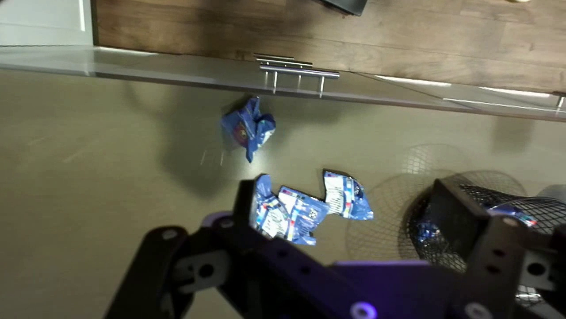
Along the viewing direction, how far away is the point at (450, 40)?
approx. 134.7 cm
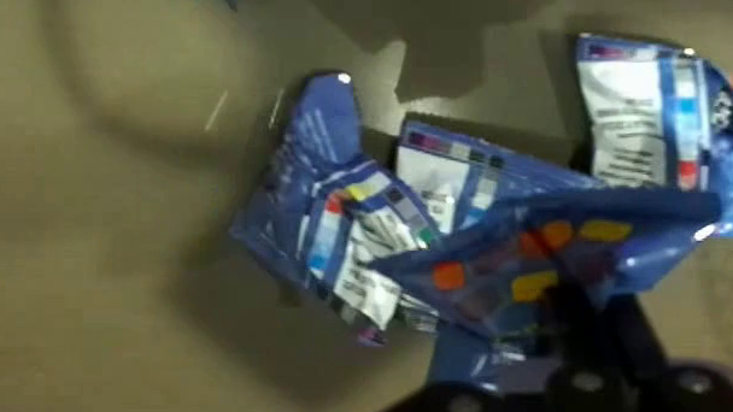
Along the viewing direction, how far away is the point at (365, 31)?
approx. 28.3 cm
